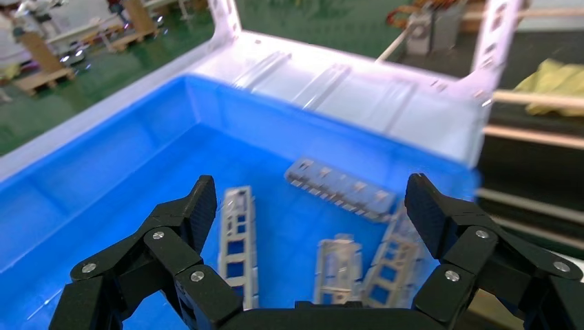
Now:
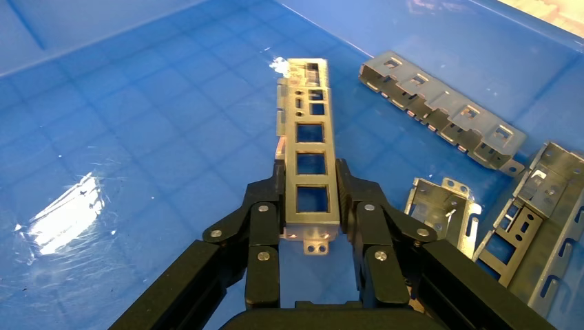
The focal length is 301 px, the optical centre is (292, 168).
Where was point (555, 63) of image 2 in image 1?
[389, 155]
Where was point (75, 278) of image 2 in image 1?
out of view
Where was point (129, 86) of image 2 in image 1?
[133, 225]
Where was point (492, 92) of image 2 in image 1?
[368, 172]
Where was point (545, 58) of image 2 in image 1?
[384, 153]
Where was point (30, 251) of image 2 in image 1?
out of view
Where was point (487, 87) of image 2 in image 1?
[364, 170]
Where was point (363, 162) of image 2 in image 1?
[298, 239]
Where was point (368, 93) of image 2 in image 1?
[295, 188]
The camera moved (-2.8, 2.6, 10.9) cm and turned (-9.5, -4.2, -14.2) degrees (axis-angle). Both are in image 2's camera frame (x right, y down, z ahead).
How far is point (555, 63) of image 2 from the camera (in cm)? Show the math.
In image 1: (389, 155)
Lens distortion: small
Without the rotation = (389, 155) rotated by (9.5, 4.2, 14.2) degrees = (422, 132)
Parallax in x = 422 - 555 = -133 px
Pixels from centre = 422 - 292 = 130 px
Depth = (focal length * move right - pixels from centre * move ahead) / parallax = (301 * (-2.8) - 130 * 10.9) / (-133) = (-842.8 - 1417) / (-133) = -2259.8 / (-133) = 17.0 cm
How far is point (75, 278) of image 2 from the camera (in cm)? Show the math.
In image 1: out of view, so can't triangulate
Depth ≈ 14.3 cm
